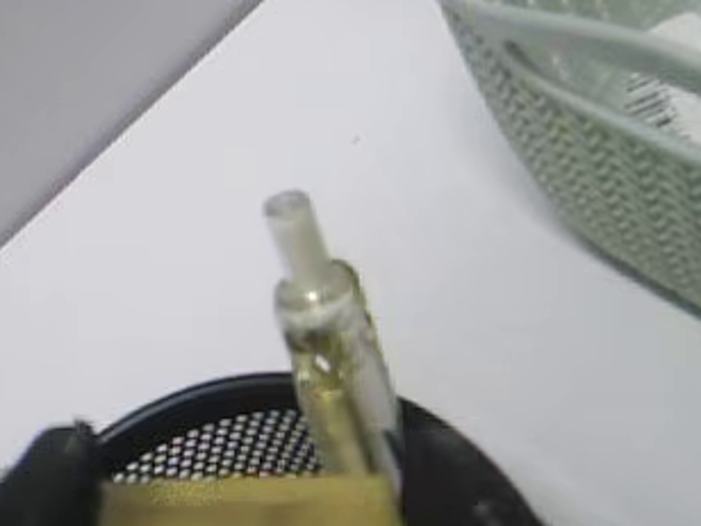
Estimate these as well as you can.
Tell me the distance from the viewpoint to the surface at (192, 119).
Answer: 333 millimetres
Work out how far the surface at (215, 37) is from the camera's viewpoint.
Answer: 364 millimetres
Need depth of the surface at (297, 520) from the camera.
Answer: 108 millimetres
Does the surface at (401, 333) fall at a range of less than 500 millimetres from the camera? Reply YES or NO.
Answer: YES
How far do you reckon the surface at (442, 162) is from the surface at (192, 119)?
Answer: 83 millimetres
